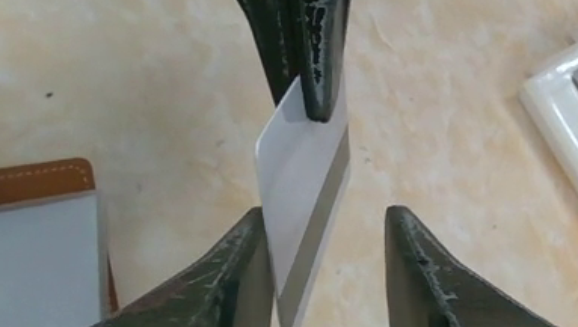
What's the depth to the surface at (435, 312) (m)? Number only. Answer: 0.087
depth of the surface at (281, 124)
I need it in m. Number only. Answer: 0.142
Depth-wise, which is further back, the surface at (193, 320) or the surface at (461, 155)? Answer: surface at (461, 155)
